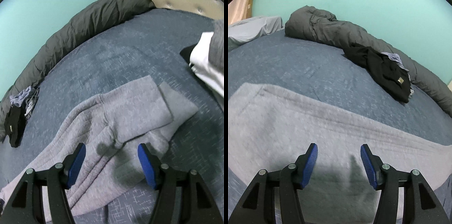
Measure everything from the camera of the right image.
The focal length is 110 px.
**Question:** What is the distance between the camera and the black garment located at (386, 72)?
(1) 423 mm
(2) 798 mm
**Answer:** (1)

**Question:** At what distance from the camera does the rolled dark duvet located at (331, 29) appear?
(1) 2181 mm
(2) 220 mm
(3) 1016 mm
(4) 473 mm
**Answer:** (4)

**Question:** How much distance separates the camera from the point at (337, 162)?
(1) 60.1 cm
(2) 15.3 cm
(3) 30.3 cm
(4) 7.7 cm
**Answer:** (2)

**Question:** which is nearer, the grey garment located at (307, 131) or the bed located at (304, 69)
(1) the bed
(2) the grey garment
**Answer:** (2)

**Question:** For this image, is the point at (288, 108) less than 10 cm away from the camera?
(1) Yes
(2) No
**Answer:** (2)

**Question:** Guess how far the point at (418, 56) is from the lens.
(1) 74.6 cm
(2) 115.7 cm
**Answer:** (1)

